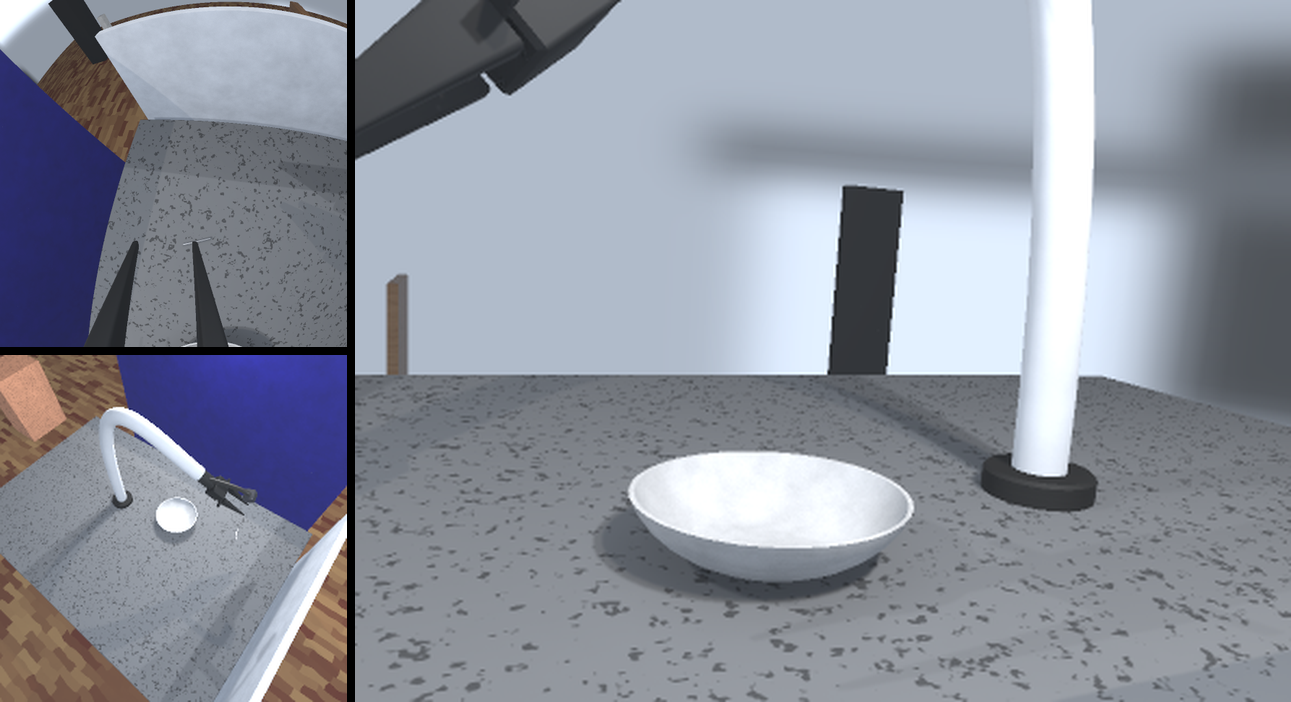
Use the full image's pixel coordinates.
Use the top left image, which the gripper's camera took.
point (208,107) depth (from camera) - 369 millimetres
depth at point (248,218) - 272 millimetres
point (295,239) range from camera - 236 millimetres
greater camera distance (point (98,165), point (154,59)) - point (98,165)
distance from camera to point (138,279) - 281 millimetres
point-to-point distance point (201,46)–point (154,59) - 87 millimetres
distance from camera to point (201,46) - 227 millimetres
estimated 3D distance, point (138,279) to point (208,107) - 375 millimetres
